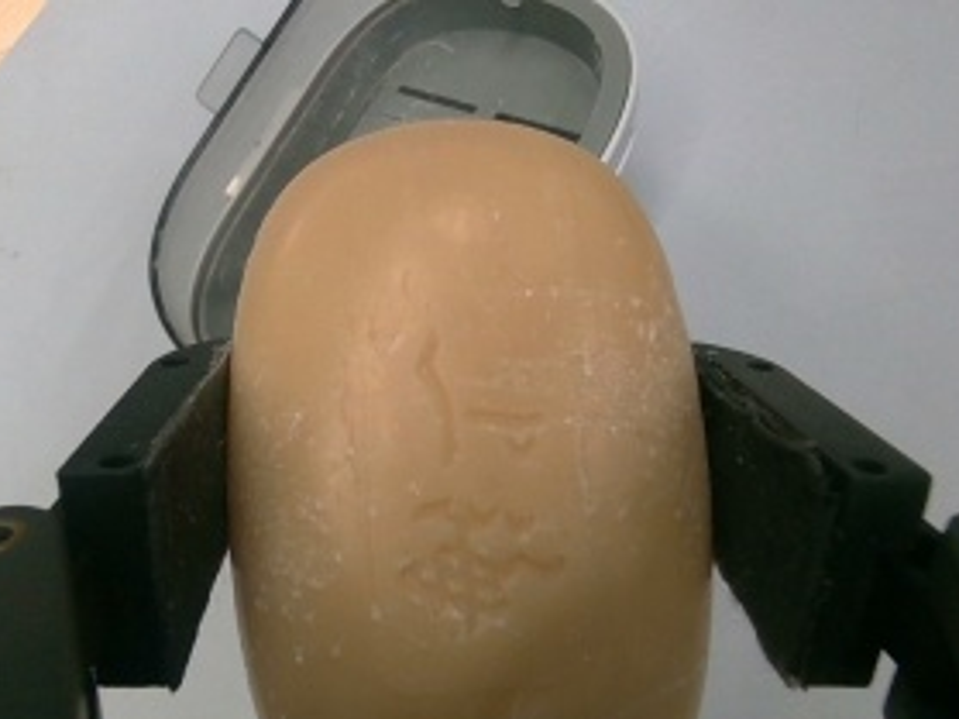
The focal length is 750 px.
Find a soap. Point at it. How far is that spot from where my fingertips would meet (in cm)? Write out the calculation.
Where the fingertips would meet: at (445, 380), depth ≈ 10.8 cm
Soap: at (469, 500), depth ≈ 7.8 cm
Forward = object depth − fingertip depth = 7.8 − 10.8 = -3.0 cm
Right of the fingertips ≈ 0.1 cm
Down from the fingertips ≈ 1.4 cm
Total distance = √(forward² + right² + down²) = √((-3.0)² + 0.1² + 1.4²) = 3.3 cm
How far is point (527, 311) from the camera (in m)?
0.083
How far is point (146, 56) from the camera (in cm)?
25.2
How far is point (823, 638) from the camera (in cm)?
7.6
